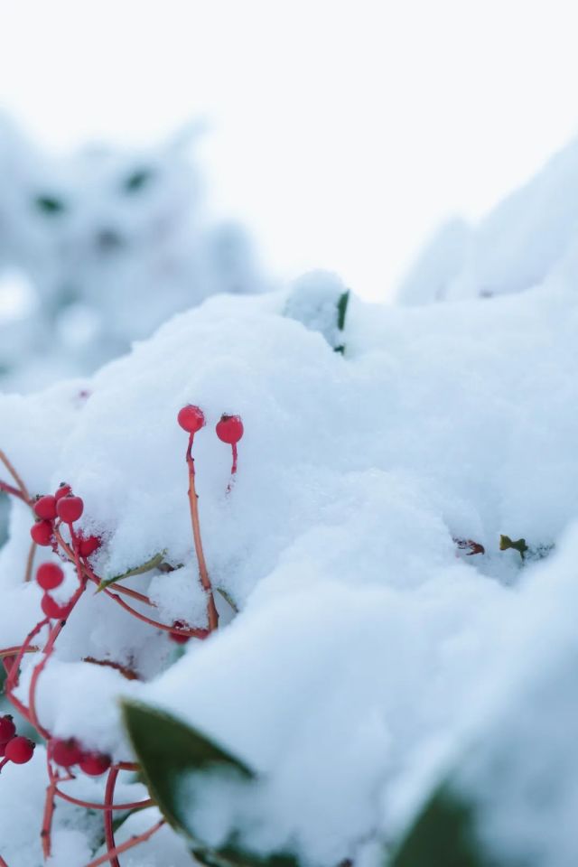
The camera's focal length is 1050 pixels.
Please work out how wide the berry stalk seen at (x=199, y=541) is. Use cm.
0.2 cm
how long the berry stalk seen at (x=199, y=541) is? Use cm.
6.2 cm
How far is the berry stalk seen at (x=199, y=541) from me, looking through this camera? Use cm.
32.9 cm
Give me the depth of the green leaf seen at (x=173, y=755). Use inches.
10.1 in
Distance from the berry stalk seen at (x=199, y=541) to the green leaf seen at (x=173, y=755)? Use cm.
8.6 cm
